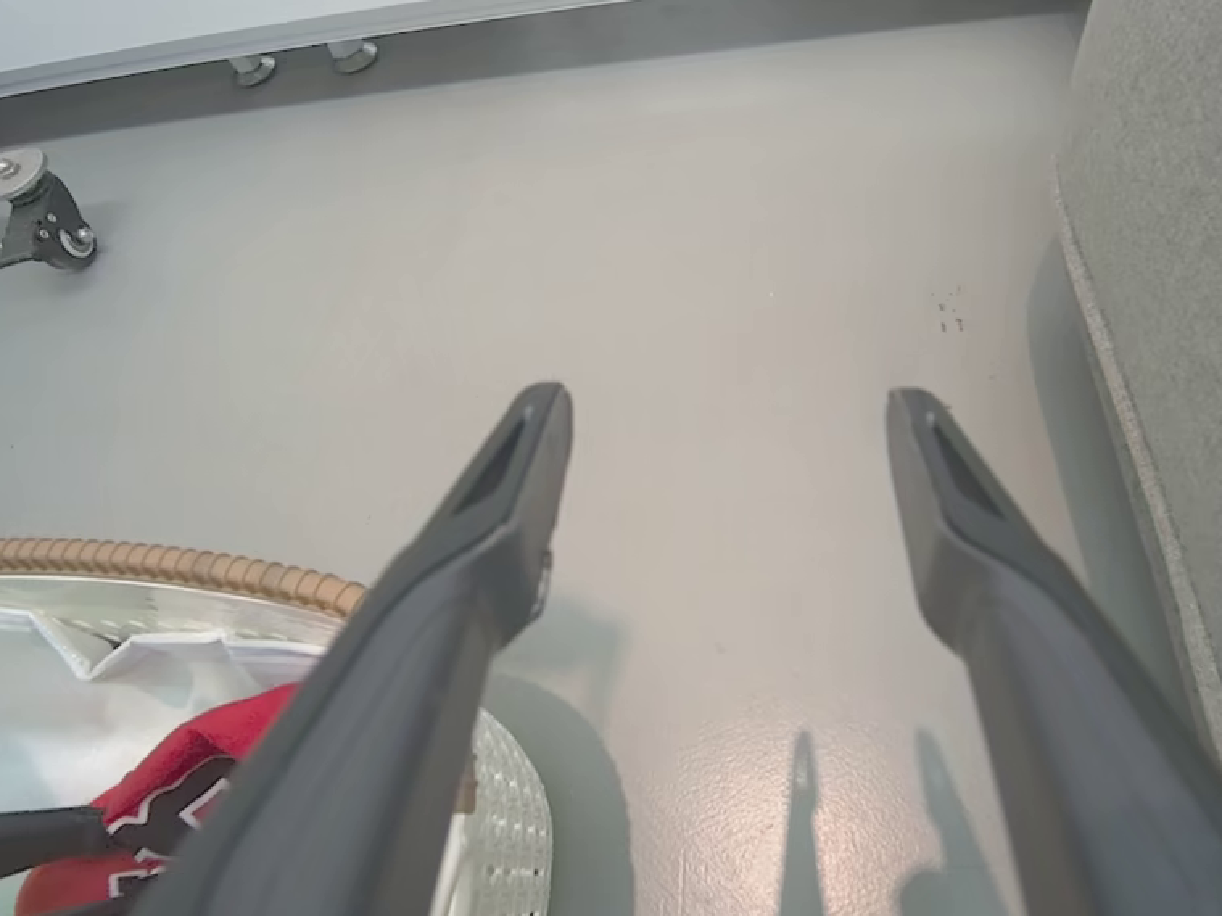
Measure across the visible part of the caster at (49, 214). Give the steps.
Real size ≈ 6.3 cm
Edge pixels: (47, 263), (51, 173)
Apparent size = √((51 − 47)² + (263 − 173)²) = 90 px
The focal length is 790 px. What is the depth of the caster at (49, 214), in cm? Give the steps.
Distance from the camera = focal length × real size / apparent size = 790 × 6.3 / 90 = 55.3 cm
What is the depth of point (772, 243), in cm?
47.2
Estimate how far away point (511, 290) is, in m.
0.485
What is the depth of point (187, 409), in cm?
47.4
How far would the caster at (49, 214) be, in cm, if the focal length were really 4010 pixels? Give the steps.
Distance from the camera = focal length × real size / apparent size = 4010 × 6.3 / 90 = 280.7 cm
